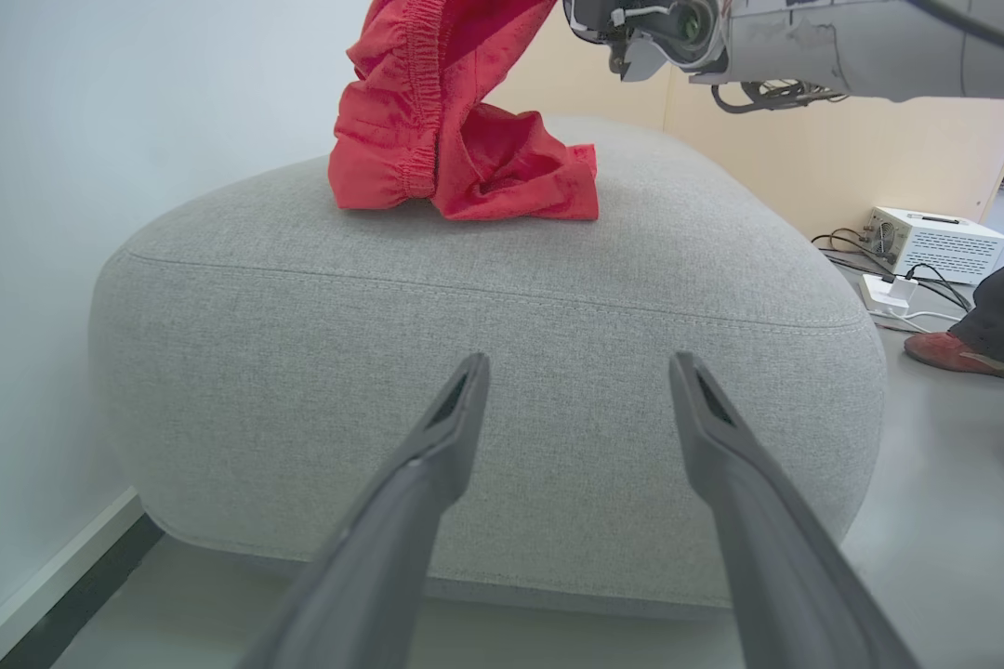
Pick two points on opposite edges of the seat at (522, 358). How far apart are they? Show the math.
True span ≈ 50.5 cm
Edges: (90, 320), (886, 391)
Span in pixels = sqrt((886 - 90)^2 + (391 - 320)^2) = 799 px
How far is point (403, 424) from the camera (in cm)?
26.5
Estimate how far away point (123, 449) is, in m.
0.29
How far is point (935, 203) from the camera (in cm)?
140.0
